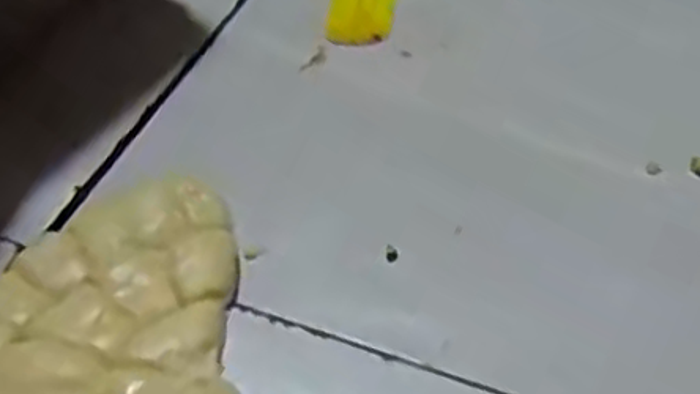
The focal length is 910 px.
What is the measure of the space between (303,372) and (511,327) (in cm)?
30.0

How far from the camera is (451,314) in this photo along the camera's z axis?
73.7 cm

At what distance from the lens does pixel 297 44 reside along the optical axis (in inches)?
27.17

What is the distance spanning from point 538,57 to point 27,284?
43.0cm

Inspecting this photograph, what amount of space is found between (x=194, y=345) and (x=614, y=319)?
41.0cm

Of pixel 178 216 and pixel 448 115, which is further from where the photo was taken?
pixel 448 115

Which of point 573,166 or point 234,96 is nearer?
point 234,96

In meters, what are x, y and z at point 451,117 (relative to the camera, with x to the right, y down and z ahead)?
(0.081, -0.064, 0.718)

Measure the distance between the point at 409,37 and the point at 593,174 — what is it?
20.4cm

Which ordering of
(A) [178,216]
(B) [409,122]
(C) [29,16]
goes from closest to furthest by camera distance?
1. (A) [178,216]
2. (C) [29,16]
3. (B) [409,122]

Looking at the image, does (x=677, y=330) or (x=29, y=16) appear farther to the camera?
(x=677, y=330)

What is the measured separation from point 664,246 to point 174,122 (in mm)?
423

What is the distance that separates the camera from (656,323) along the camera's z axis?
761mm

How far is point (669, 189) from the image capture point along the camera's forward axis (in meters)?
0.766

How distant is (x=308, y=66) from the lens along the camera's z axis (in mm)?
682

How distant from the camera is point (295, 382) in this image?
499 millimetres

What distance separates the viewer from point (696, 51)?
0.753 m

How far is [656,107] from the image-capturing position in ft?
2.492

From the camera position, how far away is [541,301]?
2.482 ft

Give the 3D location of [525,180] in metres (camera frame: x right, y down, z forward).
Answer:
(0.147, -0.014, 0.749)

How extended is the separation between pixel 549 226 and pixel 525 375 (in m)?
0.127

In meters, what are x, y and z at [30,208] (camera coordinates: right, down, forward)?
(-0.202, 0.007, 0.597)

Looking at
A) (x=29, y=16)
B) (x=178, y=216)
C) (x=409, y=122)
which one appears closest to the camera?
(x=178, y=216)
